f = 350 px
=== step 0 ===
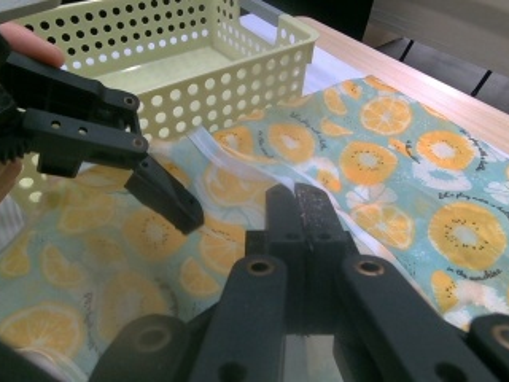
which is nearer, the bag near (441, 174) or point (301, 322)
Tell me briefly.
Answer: Should be point (301, 322).
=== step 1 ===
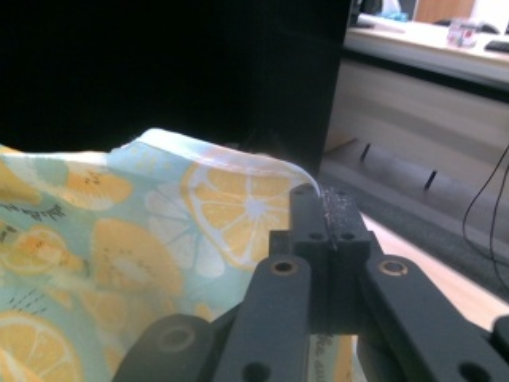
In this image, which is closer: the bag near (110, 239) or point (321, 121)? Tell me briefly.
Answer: The closer one is the bag near (110, 239).
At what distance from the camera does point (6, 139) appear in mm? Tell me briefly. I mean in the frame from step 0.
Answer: I'd estimate 136 millimeters.
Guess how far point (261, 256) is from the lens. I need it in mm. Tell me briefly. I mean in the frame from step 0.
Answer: Its depth is about 74 millimeters.
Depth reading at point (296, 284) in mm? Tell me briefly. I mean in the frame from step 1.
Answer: 65 millimeters from the camera.
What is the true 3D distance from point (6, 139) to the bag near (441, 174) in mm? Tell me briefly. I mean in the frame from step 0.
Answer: approx 289 millimeters
